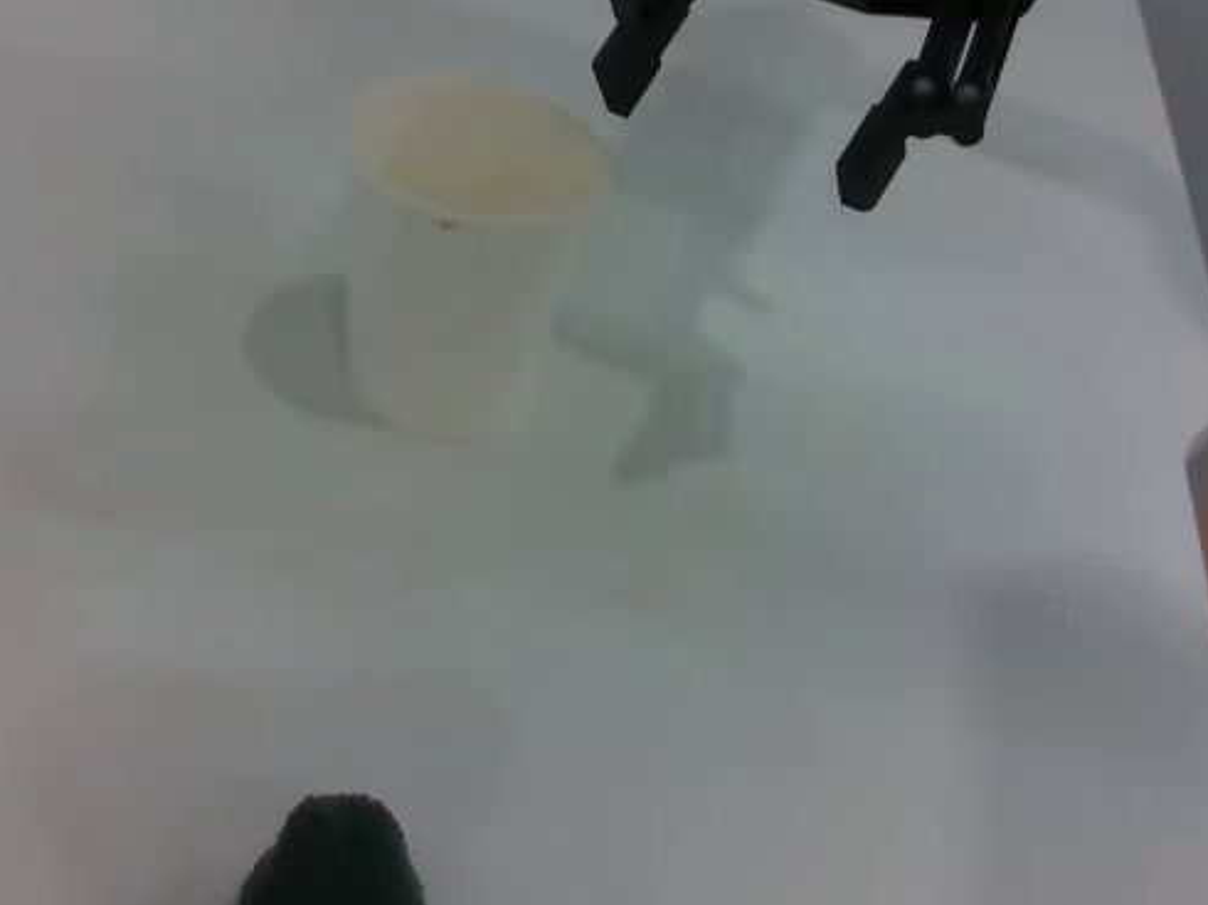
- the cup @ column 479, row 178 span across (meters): 0.06
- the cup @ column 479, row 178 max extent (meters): 0.10
